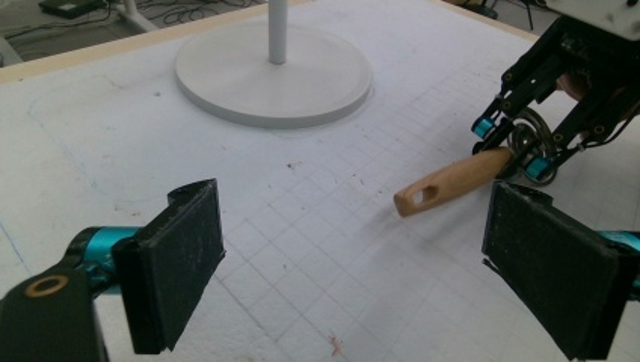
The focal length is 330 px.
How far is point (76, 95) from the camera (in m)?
0.293
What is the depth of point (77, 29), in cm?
161.2
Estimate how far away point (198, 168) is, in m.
0.250
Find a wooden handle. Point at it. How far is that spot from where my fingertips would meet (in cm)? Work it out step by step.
Where the fingertips would meet: pixel (348, 202), depth ≈ 11.4 cm
Wooden handle: pixel (462, 177), depth ≈ 23.7 cm
Ahead = object depth - fingertip depth = 23.7 - 11.4 = 12.3 cm
Right of the fingertips ≈ 9.4 cm
Down from the fingertips ≈ -1.0 cm
Distance = √(ahead² + right² + down²) = √(12.3² + 9.4² + (-1.0)²) = 15.5 cm
